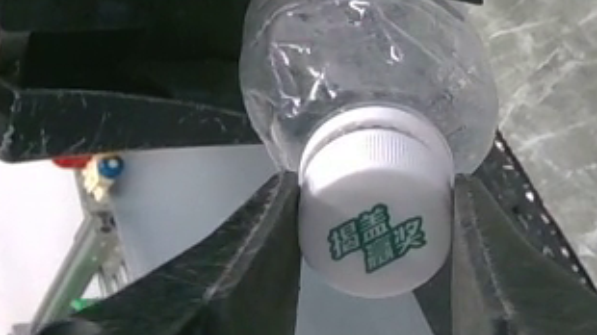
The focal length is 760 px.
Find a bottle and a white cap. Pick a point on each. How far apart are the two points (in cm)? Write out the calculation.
Bottle: at (366, 74), depth ≈ 17.3 cm
White cap: at (376, 164), depth ≈ 13.5 cm
Offset in the image plane ≈ 1.8 cm
Depth offset = 17.3 - 13.5 = 3.8 cm
Straight-line distance = sqrt(offset in the image plane^2 + depth offset^2) = sqrt(1.8^2 + 3.8^2) = 4.2 cm
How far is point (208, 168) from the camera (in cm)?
71.6
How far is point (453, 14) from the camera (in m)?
0.200
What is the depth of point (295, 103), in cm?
17.3
